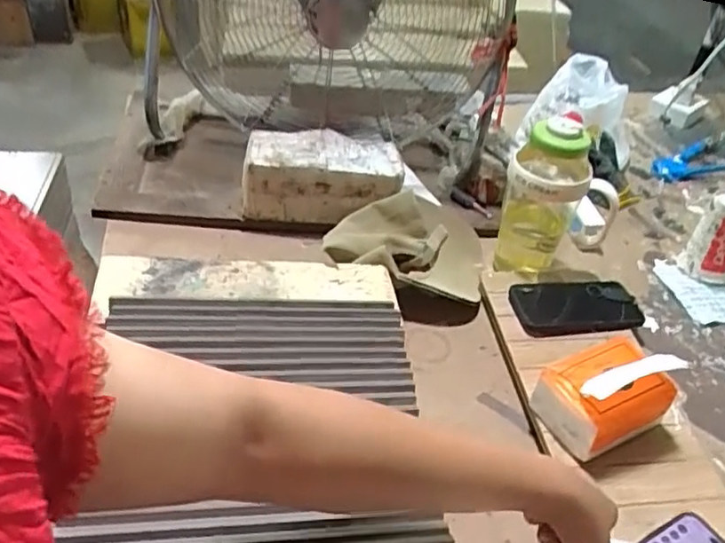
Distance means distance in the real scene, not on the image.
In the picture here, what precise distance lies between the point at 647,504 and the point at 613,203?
38.1 centimetres

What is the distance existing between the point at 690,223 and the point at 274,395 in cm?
91.1

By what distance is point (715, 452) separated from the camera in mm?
718

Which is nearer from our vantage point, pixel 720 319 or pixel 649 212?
pixel 720 319

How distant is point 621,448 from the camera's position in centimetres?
66.5

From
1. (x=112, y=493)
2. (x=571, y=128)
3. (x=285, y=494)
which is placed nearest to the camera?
(x=112, y=493)

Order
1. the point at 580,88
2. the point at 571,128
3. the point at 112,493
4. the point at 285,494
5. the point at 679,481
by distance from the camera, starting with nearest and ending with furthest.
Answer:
the point at 112,493, the point at 285,494, the point at 679,481, the point at 571,128, the point at 580,88

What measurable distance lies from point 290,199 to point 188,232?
160 millimetres

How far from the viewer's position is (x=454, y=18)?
3.517ft

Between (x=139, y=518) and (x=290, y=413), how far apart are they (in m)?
0.178

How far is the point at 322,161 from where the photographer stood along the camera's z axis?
0.871 metres

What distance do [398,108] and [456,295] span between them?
46.6 centimetres

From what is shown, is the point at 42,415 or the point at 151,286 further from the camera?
the point at 151,286

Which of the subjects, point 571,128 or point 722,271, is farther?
point 722,271

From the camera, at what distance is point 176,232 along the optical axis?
91.9 cm

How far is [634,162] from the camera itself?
1132 millimetres

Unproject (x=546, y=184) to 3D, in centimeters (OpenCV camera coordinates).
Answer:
(22.5, -10.6, 76.5)

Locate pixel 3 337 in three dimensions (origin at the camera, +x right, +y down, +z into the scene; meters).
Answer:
(-0.113, 0.021, 0.198)

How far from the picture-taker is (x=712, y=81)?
232.1cm

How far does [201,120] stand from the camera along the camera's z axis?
1143 millimetres

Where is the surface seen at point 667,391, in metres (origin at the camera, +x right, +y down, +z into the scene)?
(0.319, 0.126, 0.652)

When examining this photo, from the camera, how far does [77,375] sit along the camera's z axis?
0.245 metres

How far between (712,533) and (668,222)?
1.914ft
